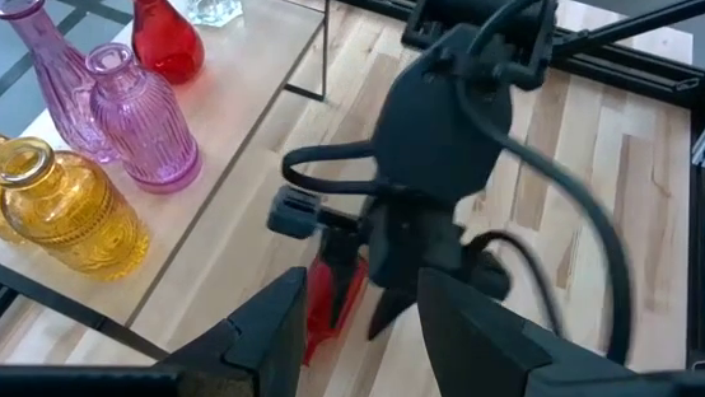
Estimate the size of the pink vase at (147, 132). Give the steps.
True span ≈ 12.7 cm
Edges: (103, 44), (176, 190)
Span in pixels = √((176 - 103)² + (190 - 44)²) = 163 px
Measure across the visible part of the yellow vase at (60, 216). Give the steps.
True span ≈ 6.0 cm
Edges: (41, 246), (95, 164)
Span in pixels = √((95 - 41)² + (246 - 164)²) = 98 px
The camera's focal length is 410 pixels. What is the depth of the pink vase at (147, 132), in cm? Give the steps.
Distance from the camera = focal length × true span / span in pixels = 410 × 12.7 / 163 = 31.9 cm
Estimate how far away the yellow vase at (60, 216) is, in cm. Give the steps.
Distance from the camera = focal length × true span / span in pixels = 410 × 6.0 / 98 = 25.1 cm
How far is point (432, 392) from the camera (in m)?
0.436
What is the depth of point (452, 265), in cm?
23.0
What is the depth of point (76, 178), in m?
0.257
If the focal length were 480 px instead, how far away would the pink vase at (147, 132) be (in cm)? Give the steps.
Distance from the camera = focal length × true span / span in pixels = 480 × 12.7 / 163 = 37.4 cm
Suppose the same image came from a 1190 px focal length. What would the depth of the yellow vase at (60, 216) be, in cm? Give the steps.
Distance from the camera = focal length × true span / span in pixels = 1190 × 6.0 / 98 = 72.9 cm
